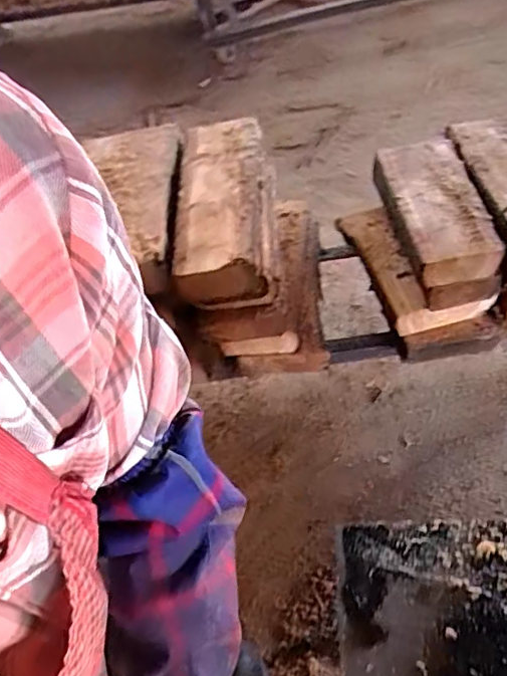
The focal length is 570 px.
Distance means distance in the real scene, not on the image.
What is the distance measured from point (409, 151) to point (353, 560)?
48.92 inches

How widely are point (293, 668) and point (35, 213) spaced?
1238 millimetres

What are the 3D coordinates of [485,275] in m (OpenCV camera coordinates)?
(0.520, -0.139, 1.261)

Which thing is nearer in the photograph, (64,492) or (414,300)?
(64,492)

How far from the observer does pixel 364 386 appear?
1.653 m

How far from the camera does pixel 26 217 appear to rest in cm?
20.2

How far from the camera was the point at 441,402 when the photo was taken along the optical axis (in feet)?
5.199

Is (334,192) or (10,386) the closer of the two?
(10,386)

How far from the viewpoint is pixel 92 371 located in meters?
0.248

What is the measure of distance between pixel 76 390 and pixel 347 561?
1.308ft

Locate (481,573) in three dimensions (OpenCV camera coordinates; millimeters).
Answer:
(212, 218, 516)

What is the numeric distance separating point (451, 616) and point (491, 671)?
51 mm

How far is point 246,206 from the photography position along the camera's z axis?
1.243 metres

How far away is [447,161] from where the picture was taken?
1.519m

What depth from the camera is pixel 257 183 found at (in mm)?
1314

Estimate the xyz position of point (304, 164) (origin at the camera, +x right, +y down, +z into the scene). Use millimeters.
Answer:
(235, -790, 2611)

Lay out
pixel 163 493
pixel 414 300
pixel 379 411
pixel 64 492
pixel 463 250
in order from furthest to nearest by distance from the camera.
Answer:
1. pixel 379 411
2. pixel 414 300
3. pixel 463 250
4. pixel 163 493
5. pixel 64 492

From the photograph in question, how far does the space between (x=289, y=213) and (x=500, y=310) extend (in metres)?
0.658

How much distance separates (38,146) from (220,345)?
4.049 feet

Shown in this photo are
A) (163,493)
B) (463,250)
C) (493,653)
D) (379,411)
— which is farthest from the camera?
(379,411)

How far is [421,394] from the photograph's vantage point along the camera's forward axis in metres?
1.603

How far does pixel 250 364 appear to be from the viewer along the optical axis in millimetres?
1454

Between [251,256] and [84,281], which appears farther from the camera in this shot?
[251,256]
